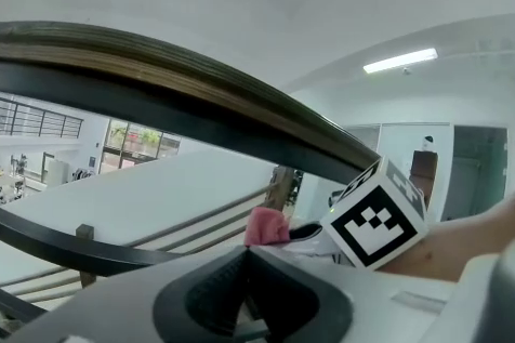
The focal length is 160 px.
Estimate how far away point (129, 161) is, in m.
5.683
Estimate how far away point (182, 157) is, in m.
1.418
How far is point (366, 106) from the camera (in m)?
2.592
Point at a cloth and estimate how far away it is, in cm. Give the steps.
Position in the image: (265, 227)
Edge pixels: (246, 226), (288, 226)
Apparent size = 288 - 246 = 42 px
Physical size ≈ 5.8 cm
Depth = focal length * physical size / apparent size = 160 * 5.8 / 42 = 22.1 cm
